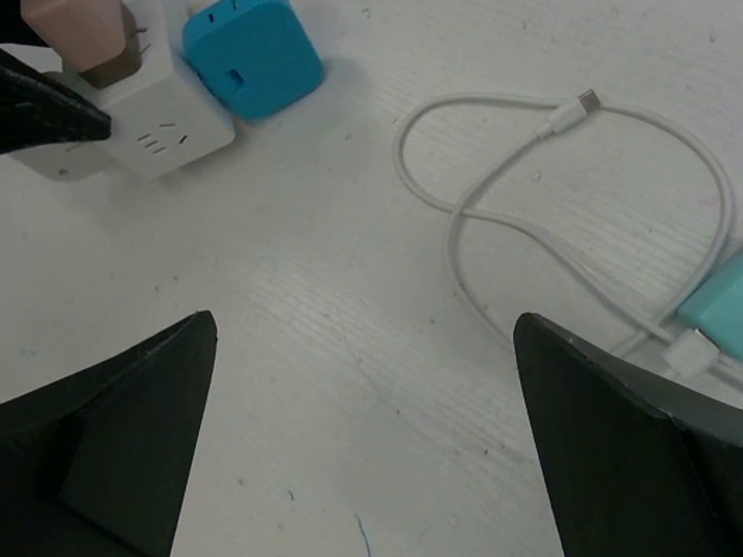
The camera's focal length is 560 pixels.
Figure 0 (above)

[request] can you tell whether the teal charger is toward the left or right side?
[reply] left
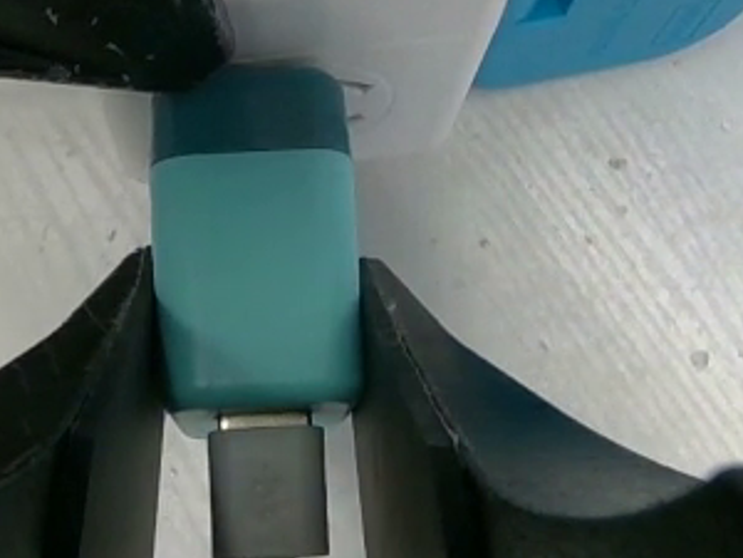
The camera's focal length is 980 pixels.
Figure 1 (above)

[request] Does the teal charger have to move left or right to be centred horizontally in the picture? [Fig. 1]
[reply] right
